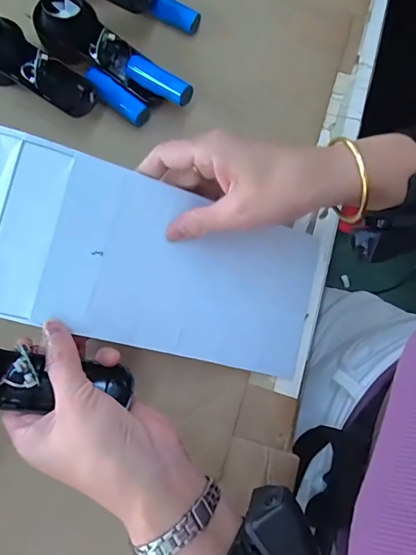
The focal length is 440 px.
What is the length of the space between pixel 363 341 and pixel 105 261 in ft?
0.94

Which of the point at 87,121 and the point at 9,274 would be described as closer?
the point at 9,274

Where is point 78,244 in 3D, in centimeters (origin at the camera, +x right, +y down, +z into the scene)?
(-9.5, -2.5, 32.6)

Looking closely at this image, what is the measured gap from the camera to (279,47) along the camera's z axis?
473 millimetres

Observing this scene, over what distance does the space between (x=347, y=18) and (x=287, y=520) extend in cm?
50.1

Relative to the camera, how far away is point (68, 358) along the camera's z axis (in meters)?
0.30

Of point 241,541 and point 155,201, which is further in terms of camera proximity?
point 155,201

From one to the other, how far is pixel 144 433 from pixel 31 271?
0.14m

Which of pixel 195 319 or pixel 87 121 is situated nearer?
pixel 195 319

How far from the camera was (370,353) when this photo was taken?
446 millimetres

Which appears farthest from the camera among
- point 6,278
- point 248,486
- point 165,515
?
point 248,486

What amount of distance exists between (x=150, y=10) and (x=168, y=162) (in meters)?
0.25

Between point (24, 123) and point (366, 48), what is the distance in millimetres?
378

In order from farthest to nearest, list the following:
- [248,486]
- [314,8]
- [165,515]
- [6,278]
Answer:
[314,8] → [248,486] → [6,278] → [165,515]

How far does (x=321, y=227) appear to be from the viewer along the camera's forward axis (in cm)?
39.5

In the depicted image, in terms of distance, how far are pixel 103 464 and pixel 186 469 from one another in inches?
2.21

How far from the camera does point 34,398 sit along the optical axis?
1.005 feet

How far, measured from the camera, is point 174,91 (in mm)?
428

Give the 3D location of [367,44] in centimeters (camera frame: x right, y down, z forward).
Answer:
(17.7, -25.8, 47.7)

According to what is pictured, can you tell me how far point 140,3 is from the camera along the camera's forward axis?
0.47 meters

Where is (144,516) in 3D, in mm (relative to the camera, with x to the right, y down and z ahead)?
(-36, 136, 257)

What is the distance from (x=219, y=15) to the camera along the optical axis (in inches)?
19.28

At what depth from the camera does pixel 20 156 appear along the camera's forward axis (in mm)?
310
